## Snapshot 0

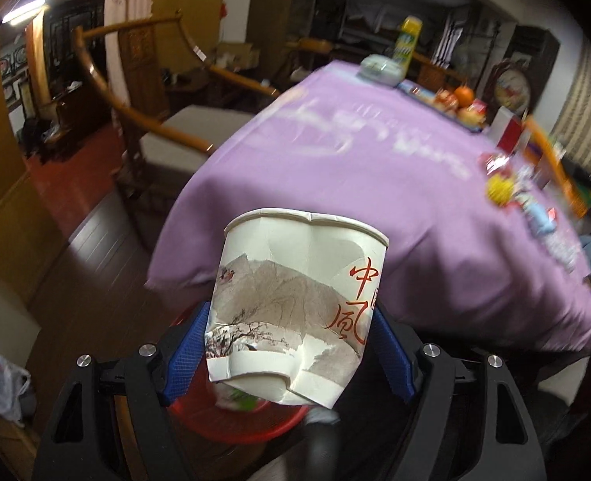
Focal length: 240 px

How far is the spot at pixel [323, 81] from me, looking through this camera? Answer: 0.454 m.
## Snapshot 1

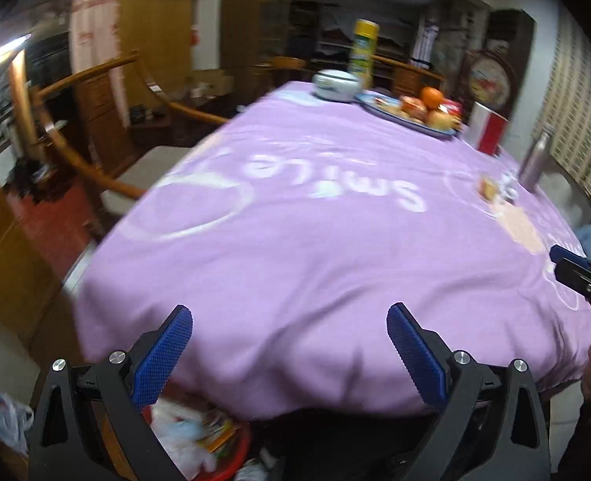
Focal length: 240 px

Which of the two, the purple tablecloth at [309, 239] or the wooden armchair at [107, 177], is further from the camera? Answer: The wooden armchair.
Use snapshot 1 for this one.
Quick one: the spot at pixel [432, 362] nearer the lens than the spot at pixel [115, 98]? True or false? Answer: True.
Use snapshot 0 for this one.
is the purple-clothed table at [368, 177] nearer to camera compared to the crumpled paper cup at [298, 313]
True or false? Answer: False.
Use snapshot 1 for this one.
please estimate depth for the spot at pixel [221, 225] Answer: 0.214 m.
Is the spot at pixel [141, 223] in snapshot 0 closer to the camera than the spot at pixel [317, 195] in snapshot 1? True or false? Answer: False.
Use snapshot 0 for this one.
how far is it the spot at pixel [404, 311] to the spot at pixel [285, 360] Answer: 0.153 m.
